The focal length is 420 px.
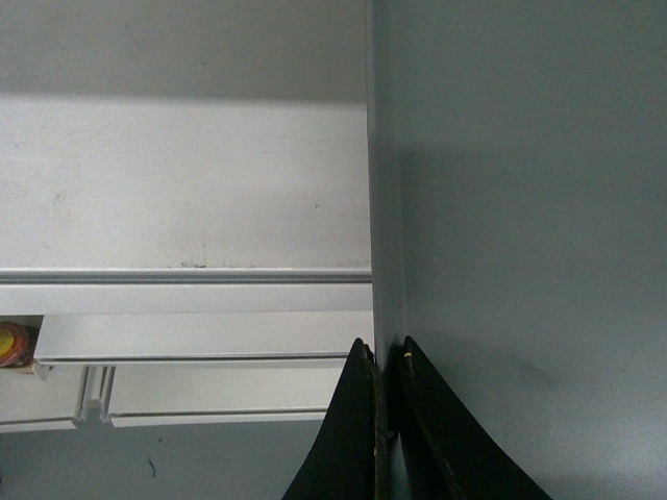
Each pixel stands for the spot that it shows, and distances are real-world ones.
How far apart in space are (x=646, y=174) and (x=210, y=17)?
326 millimetres

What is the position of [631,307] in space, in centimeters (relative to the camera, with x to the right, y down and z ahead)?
(7.7, 1.3, 11.2)

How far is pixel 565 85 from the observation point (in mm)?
125

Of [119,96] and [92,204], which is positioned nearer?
[92,204]

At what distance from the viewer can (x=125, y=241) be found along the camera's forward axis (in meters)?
0.25

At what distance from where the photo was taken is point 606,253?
0.374 ft

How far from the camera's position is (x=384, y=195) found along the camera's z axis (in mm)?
120

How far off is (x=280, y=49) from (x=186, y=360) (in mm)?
379

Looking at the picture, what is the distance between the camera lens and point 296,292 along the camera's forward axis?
0.25m

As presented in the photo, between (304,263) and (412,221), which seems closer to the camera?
(412,221)

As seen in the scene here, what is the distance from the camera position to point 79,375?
71.2cm

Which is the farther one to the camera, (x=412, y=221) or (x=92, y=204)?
(x=92, y=204)

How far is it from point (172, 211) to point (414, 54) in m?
0.18

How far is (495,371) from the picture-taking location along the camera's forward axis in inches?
4.02

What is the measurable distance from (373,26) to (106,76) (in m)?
0.25

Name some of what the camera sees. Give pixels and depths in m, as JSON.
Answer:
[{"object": "tray", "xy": [521, 230], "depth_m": 0.111}]

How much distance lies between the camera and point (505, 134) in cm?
11.8

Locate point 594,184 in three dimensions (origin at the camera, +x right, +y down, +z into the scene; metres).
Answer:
(0.070, -0.021, 0.118)
